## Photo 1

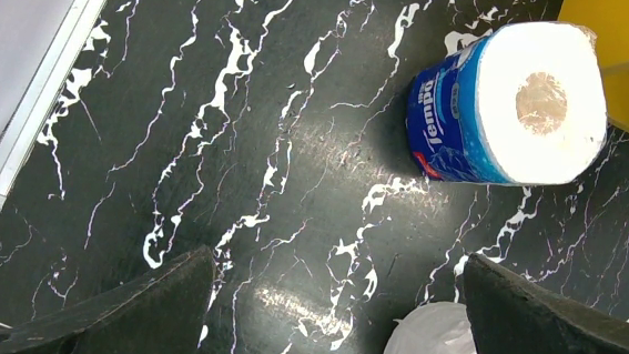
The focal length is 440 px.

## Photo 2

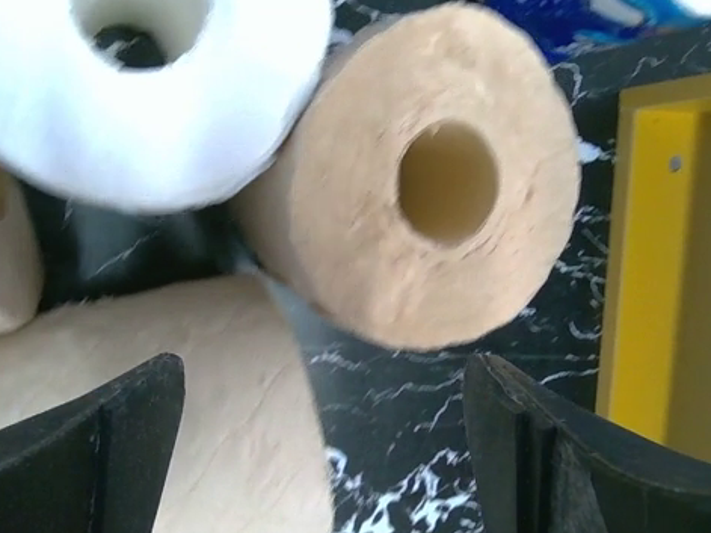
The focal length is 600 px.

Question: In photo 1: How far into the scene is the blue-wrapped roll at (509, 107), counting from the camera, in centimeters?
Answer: 27.4 cm

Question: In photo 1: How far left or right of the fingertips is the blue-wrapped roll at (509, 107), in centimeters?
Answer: 10.8 cm right

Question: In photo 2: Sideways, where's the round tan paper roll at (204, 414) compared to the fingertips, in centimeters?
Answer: 4.0 cm left

